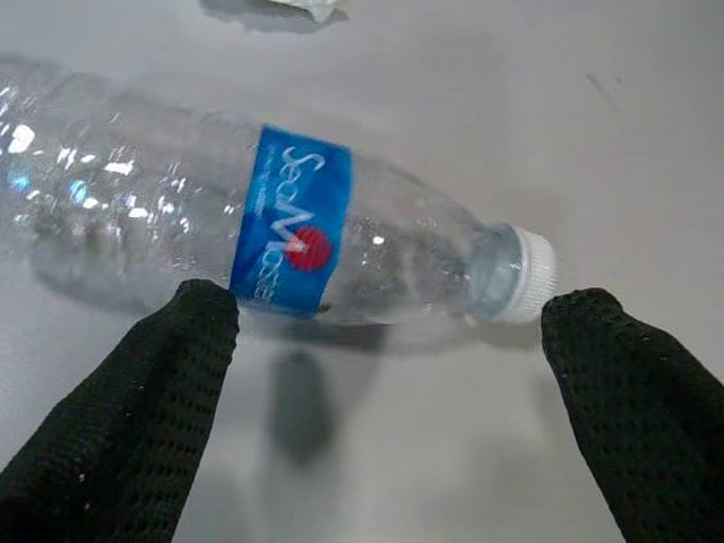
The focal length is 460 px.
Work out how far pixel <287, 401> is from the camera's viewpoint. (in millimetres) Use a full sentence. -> Relative to the camera, pixel <287, 401> sits at a depth of 136 millimeters.
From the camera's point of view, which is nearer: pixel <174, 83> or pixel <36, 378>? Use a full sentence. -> Between pixel <36, 378> and pixel <174, 83>, the nearer to the camera turns out to be pixel <36, 378>.
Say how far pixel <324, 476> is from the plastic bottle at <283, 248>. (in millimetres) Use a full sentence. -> The plastic bottle at <283, 248> lies at a distance from pixel <324, 476> of about 67 millimeters.
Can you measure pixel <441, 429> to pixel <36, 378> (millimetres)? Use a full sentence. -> The real-world distance between pixel <441, 429> and pixel <36, 378> is approximately 115 millimeters.
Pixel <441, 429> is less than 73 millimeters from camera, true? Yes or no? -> no
